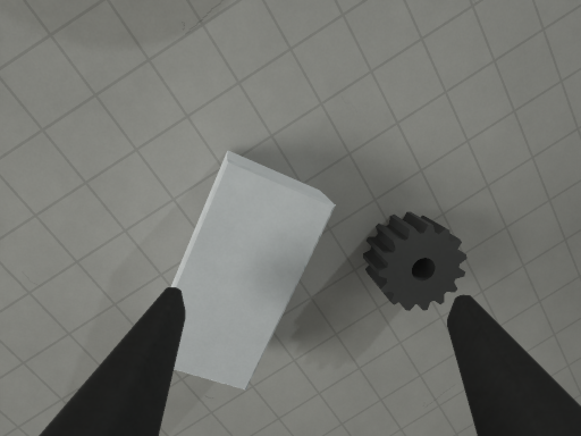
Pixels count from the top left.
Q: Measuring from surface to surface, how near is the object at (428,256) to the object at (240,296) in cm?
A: About 2.7 centimeters.
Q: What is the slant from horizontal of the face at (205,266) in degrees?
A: About 0°.
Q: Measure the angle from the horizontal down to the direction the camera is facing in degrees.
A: About 72°.
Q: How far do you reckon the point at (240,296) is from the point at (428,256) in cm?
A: About 7.0 centimeters.
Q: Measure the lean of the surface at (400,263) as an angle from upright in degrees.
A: About 90°.
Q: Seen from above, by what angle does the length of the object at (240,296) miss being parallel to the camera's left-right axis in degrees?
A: About 65°.
